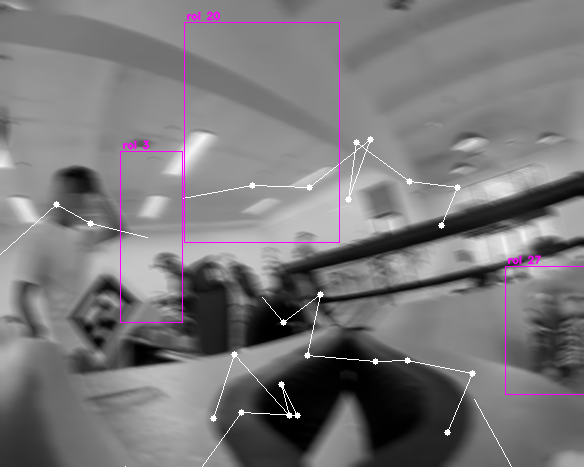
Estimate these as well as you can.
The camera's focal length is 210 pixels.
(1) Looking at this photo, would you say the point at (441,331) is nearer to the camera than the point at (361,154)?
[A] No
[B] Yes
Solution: [B] Yes
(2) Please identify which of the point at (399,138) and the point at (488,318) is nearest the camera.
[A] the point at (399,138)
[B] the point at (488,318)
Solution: [B] the point at (488,318)
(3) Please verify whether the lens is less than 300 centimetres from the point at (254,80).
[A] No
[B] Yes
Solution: [B] Yes
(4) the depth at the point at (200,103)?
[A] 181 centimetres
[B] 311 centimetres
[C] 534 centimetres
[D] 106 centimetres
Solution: [B] 311 centimetres
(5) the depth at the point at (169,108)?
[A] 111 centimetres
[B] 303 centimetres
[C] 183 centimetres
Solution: [B] 303 centimetres
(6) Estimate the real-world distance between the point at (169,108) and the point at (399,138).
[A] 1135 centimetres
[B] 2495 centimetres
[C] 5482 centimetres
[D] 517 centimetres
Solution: [D] 517 centimetres
